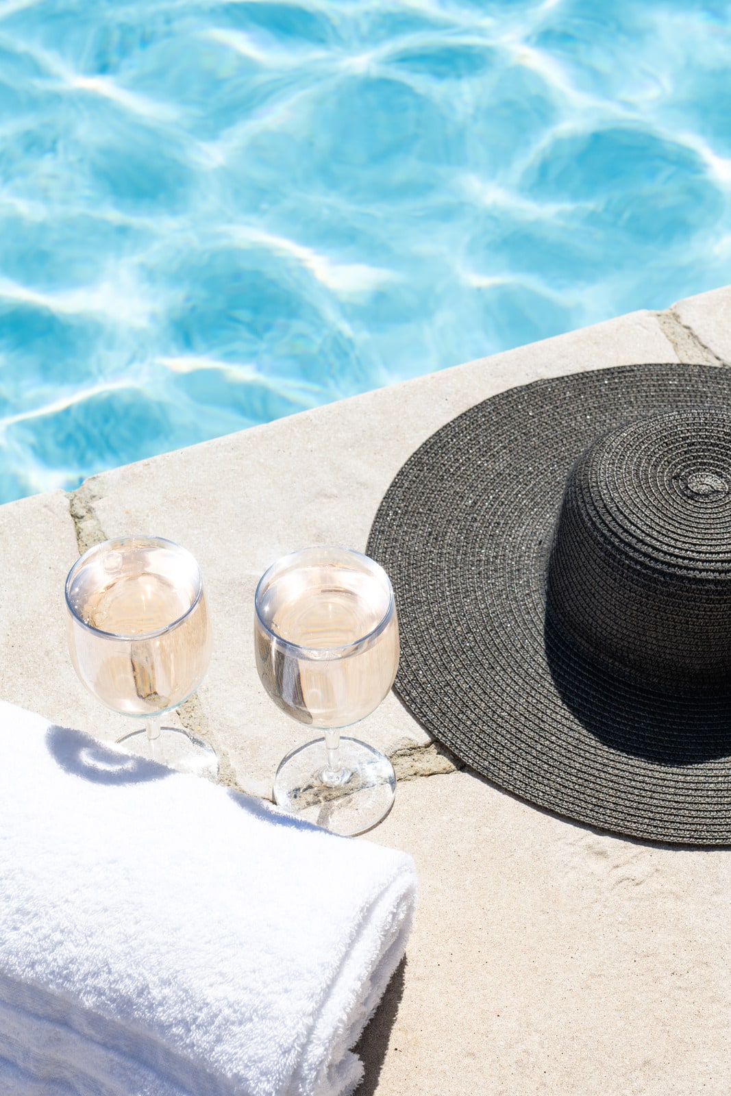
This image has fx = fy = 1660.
Can you tell how far the glass foot base at (342, 798) is from the camera in inches? Leave out the unit. -> 40.2
Let me know whether the point at (628, 859) is farther from the camera than 17 inches. Write 1 for yes and 0 for no. -> 1
What's the as-the-crow-flies distance from the glass foot base at (342, 798) to the wine glass at (329, 679) in inches? Leave out the unit. -> 8.0
The point at (676, 772) is further than the wine glass at (329, 679) by how much in inches? Leave out the unit. -> 7.2
What depth would a depth sensor at the camera report for the point at (109, 659) in inches? Leave out the unit. -> 32.9
